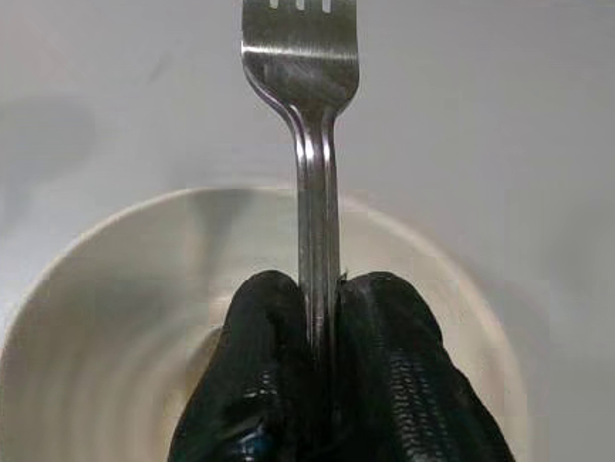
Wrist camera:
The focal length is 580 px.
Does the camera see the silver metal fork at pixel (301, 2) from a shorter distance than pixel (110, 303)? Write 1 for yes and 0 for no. 1
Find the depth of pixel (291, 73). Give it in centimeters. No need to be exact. 12 centimeters
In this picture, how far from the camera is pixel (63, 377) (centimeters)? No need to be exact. 19 centimeters
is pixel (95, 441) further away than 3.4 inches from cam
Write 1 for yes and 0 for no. 1
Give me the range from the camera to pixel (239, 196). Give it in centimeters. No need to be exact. 22 centimeters
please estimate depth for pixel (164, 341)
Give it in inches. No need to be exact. 9 inches
